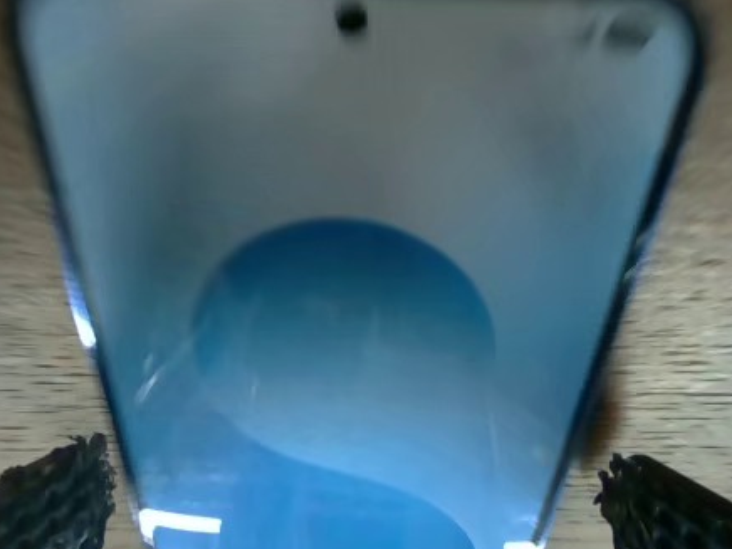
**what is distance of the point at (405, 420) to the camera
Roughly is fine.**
91 millimeters

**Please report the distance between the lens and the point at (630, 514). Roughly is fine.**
93 millimeters

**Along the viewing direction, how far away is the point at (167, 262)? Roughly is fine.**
79 millimeters

